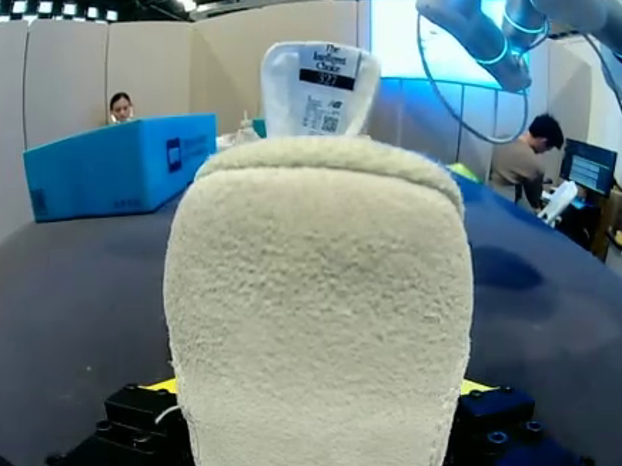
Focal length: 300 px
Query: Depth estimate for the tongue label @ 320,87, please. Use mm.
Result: Approx. 135 mm
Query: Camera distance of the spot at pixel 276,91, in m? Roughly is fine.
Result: Approx. 0.14 m
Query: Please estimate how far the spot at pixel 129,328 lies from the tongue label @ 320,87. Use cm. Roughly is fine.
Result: Approx. 19 cm
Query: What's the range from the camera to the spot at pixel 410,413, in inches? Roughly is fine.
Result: Approx. 2 in
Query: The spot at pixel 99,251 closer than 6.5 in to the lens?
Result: No
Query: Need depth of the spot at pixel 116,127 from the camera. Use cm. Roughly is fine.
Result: Approx. 35 cm
